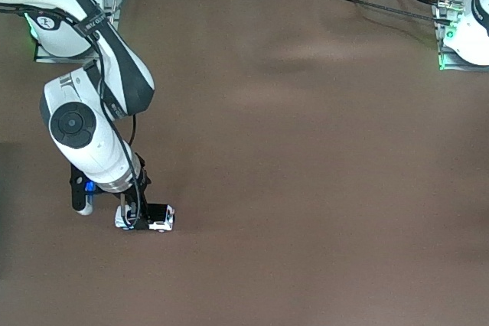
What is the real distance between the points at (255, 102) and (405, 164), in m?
0.387
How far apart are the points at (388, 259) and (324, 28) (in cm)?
60.2
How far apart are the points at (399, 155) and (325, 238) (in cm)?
27.0
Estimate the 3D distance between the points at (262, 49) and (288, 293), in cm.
62.2
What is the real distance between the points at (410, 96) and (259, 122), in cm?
37.7
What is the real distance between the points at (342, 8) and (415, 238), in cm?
62.2
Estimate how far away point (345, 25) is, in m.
1.259
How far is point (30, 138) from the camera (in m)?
1.184
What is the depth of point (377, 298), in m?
1.060
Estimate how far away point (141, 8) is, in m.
1.307
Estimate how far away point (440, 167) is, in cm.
115.8
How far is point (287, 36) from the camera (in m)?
1.252
